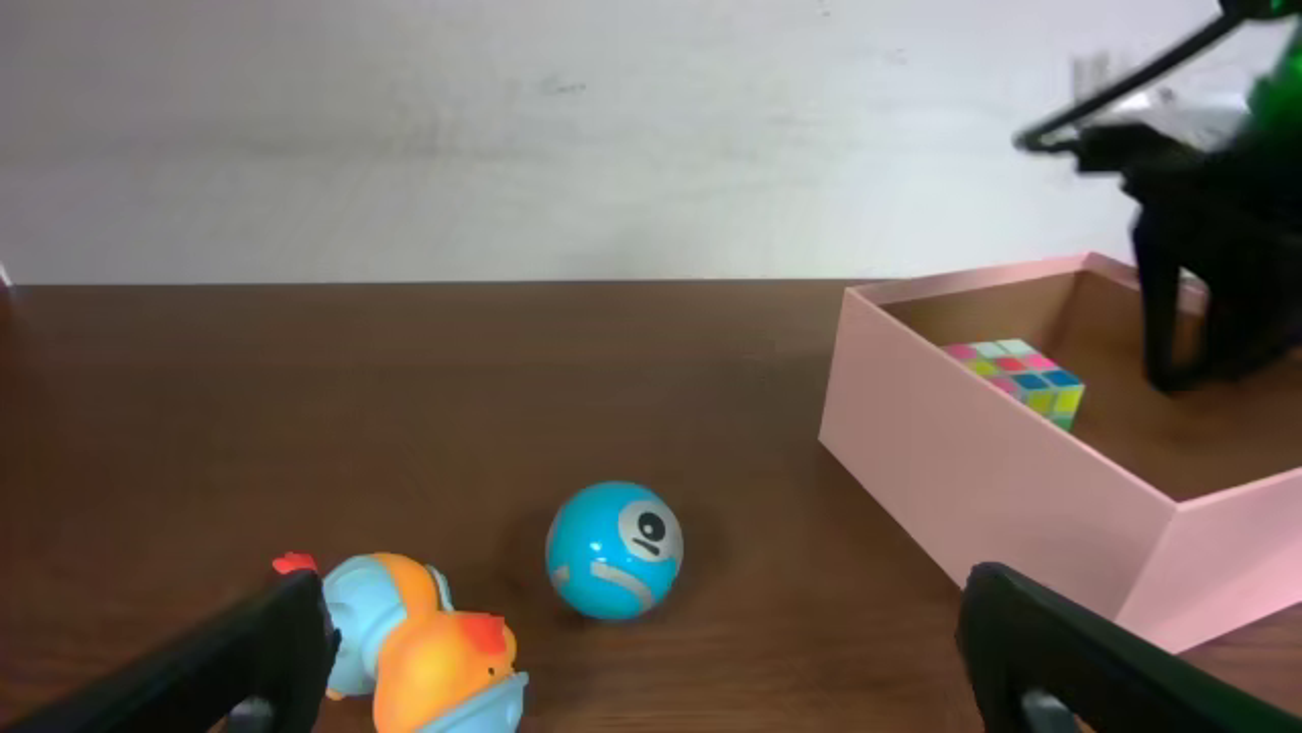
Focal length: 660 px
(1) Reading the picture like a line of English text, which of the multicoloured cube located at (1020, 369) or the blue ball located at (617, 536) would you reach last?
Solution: The multicoloured cube.
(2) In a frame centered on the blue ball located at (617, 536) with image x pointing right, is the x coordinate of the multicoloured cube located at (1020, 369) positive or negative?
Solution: Positive.
